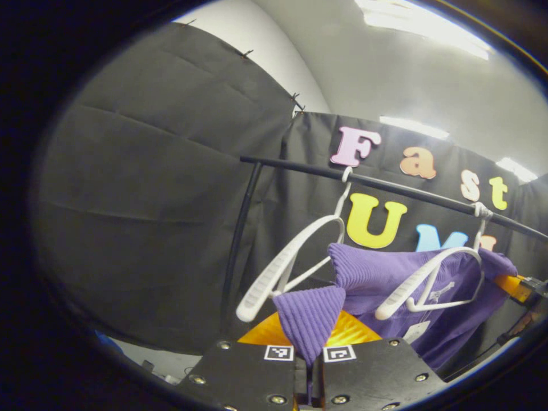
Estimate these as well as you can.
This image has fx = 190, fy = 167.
### how far point (264,168) from point (169,234)
Report lengths in mm. Just the number.
712

### Point (216,147) — depth in mm? Just the number.
886

### Tell me the distance between the camera and point (264,168). Report lengths in mm. Just the number.
1135

### depth from camera for point (410,226)
Report lengths in mm. Just the number.
818

### Order point (323,73) and point (169,234) by distance to the camera: which is closest?
point (169,234)

